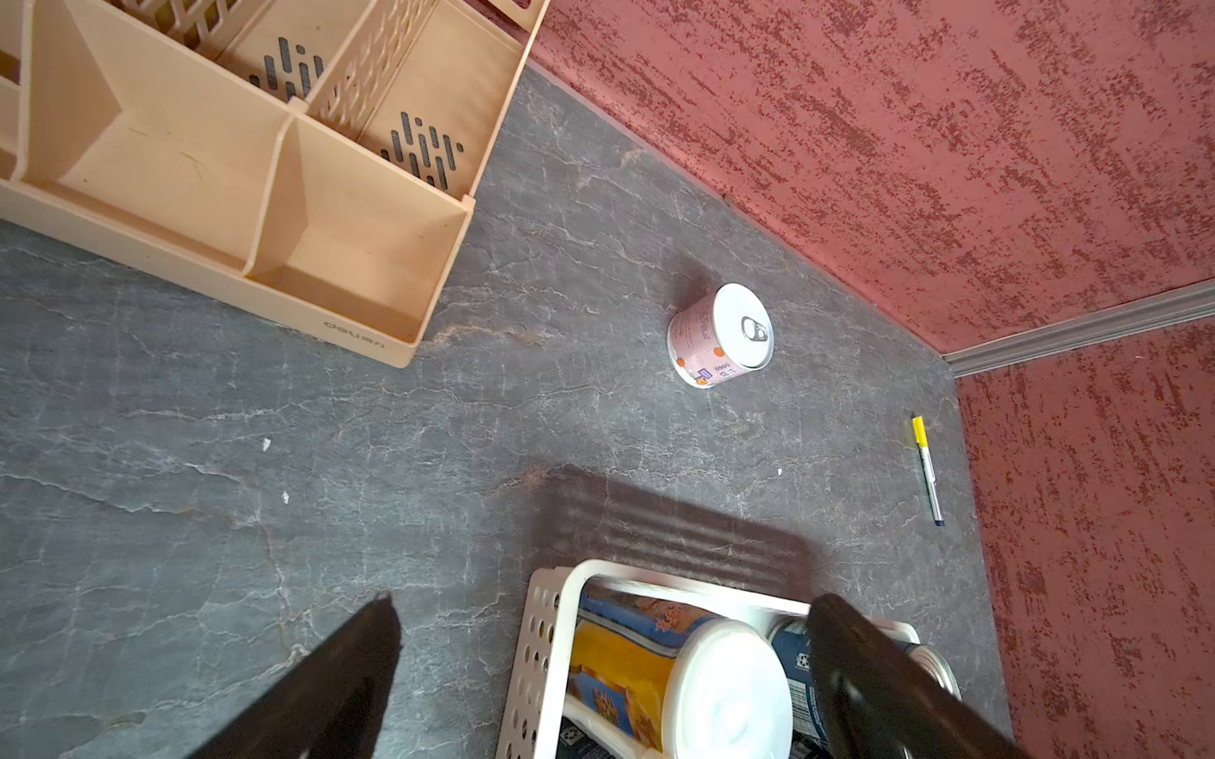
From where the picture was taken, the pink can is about 35.6 cm away.
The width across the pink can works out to 6.8 cm.
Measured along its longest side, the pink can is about 9.6 cm.
